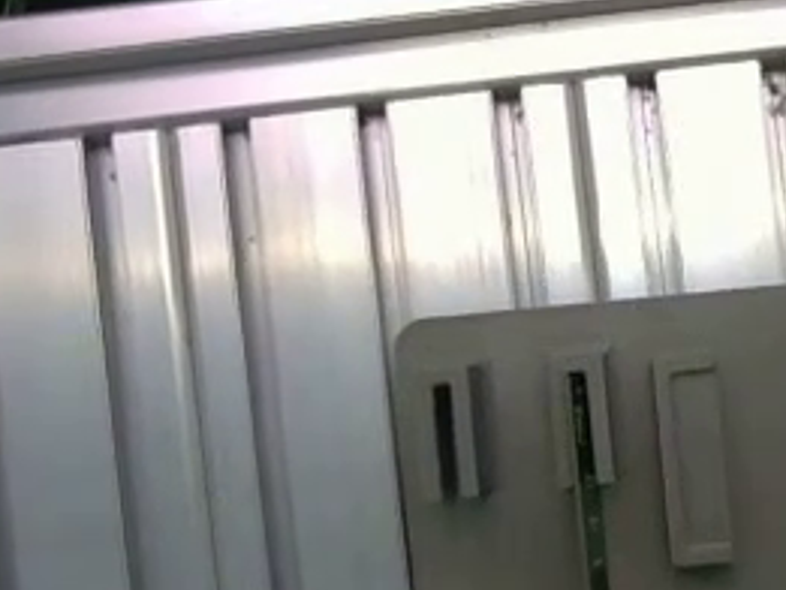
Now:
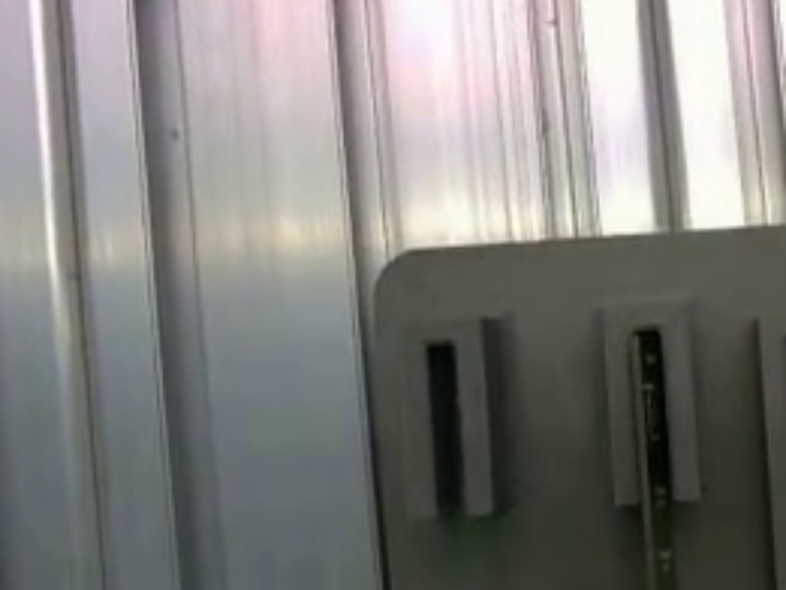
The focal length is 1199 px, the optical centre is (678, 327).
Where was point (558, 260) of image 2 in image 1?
[518, 323]
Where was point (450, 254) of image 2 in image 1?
[445, 321]
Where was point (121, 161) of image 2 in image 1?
[217, 260]
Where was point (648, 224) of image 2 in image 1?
[581, 294]
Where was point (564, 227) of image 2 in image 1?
[523, 297]
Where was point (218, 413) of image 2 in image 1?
[289, 432]
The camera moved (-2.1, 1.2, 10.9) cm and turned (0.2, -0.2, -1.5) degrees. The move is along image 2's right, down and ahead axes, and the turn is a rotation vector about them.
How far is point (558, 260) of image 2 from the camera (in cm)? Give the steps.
Same point in image 1: (518, 323)
Lens distortion: small
With the camera's turn undone = (518, 323) rotated by (-0.2, 0.2, 1.5) degrees = (522, 323)
Shift in y = 323 - 260 = 63 px
Pixels from centre = 323 - 327 = -4 px
Depth = (focal length * move down - pixels from centre * move ahead) / shift = (1199 * 1.2 - (-4) * 10.9) / 63 = (1438.8 - (-43.6)) / 63 = 1482.4 / 63 = 23.5 cm
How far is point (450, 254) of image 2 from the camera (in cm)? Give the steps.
Same point in image 1: (445, 321)
Lens distortion: small
With the camera's turn undone = (445, 321) rotated by (-0.2, 0.2, 1.5) degrees = (450, 319)
Shift in y = 319 - 254 = 65 px
Pixels from centre = 319 - 327 = -8 px
Depth = (focal length * move down - pixels from centre * move ahead) / shift = (1199 * 1.2 - (-8) * 10.9) / 65 = (1438.8 - (-87.2)) / 65 = 1526 / 65 = 23.5 cm
